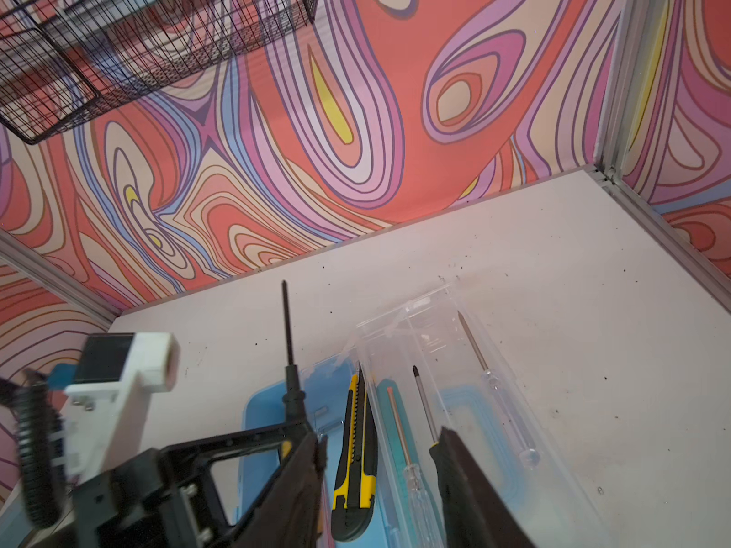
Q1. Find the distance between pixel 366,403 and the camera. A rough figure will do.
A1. around 33 centimetres

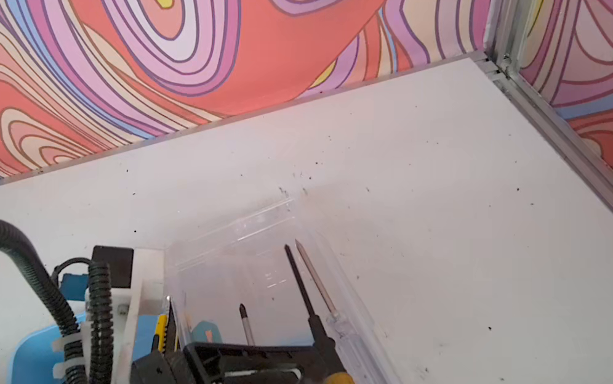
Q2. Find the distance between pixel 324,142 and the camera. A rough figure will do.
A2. around 58 centimetres

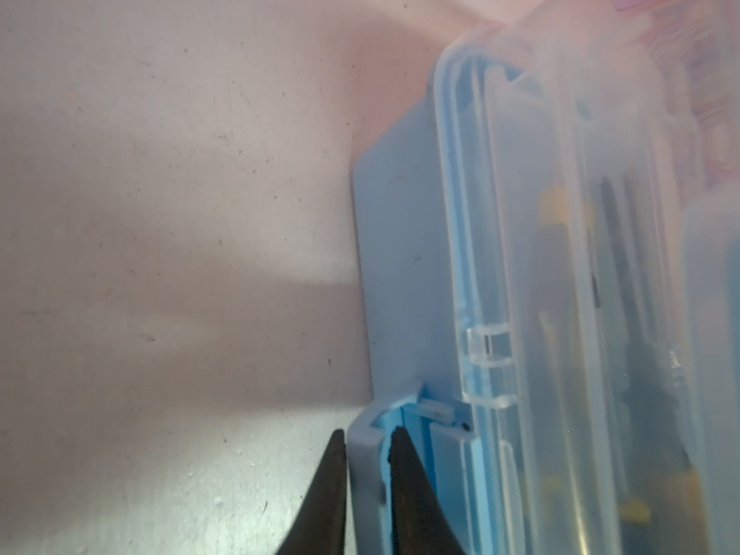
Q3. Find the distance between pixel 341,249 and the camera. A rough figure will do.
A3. around 15 centimetres

